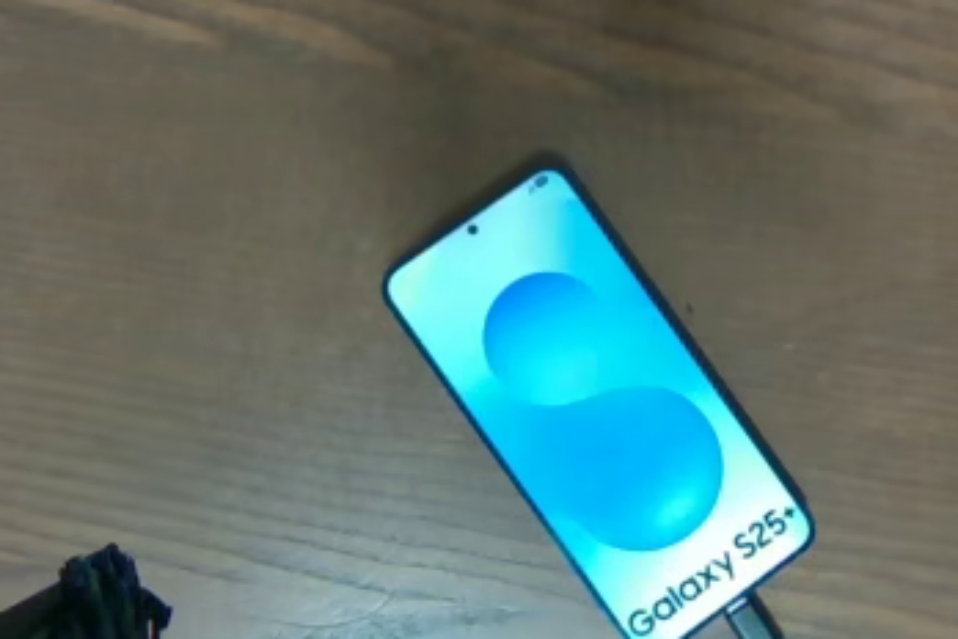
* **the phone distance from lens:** 30 centimeters
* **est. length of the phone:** 16 centimeters
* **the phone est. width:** 8 centimeters
